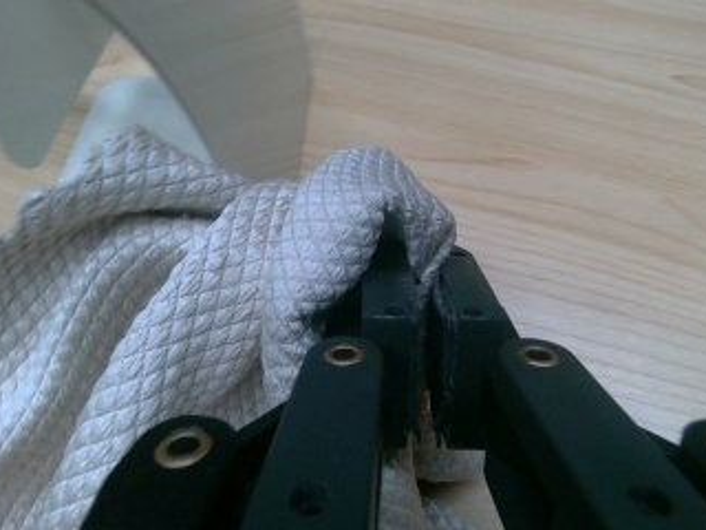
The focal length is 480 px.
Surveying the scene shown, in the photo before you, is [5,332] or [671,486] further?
[5,332]

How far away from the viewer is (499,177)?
0.518ft

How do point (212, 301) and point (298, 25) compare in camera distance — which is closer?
point (212, 301)

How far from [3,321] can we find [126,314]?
1.04 inches

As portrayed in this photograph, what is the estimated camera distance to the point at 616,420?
5.6 centimetres

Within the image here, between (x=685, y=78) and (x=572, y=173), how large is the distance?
6.8cm

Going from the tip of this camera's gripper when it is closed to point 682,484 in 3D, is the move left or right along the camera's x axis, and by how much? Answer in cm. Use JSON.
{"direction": "right", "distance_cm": 1.9}

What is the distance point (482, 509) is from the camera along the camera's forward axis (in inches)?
3.67

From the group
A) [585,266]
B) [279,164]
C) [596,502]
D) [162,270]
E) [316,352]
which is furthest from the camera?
[279,164]

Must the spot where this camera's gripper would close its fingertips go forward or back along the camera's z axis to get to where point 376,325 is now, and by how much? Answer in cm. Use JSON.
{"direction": "back", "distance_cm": 3.5}

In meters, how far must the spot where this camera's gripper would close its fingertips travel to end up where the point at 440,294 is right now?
0.024

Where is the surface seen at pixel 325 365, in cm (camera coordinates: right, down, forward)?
(-0.4, 1.4, 6.9)

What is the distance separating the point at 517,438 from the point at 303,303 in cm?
4.3

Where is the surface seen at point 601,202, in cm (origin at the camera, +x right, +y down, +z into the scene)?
(7.9, -2.0, 14.9)

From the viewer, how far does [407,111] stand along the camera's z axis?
0.588 ft

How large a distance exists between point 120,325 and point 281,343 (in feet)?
0.147

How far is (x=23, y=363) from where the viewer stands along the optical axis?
10.8 cm

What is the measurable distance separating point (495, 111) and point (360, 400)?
0.145 meters

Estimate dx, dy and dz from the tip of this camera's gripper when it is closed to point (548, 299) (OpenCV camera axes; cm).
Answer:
(4.1, 0.3, 2.1)

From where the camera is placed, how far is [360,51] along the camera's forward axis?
20.1cm

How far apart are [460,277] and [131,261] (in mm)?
74

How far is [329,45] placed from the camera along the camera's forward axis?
206 millimetres

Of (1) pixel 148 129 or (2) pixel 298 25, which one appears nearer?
(1) pixel 148 129

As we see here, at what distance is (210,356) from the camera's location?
0.094 metres

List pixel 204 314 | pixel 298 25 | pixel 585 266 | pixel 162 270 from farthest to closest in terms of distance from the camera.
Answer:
1. pixel 298 25
2. pixel 585 266
3. pixel 162 270
4. pixel 204 314

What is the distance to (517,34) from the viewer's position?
197 mm

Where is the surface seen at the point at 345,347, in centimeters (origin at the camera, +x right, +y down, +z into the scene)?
(-0.1, 1.3, 7.3)
